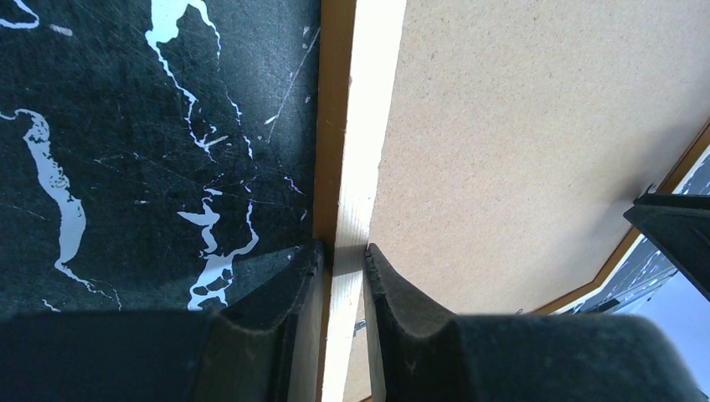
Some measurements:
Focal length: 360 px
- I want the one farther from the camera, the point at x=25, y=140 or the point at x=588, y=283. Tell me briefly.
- The point at x=588, y=283, it's more distant.
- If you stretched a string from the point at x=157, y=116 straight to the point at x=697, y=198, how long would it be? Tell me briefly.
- Roughly 14.0 inches in a straight line.
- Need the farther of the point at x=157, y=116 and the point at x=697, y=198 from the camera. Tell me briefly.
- The point at x=697, y=198.
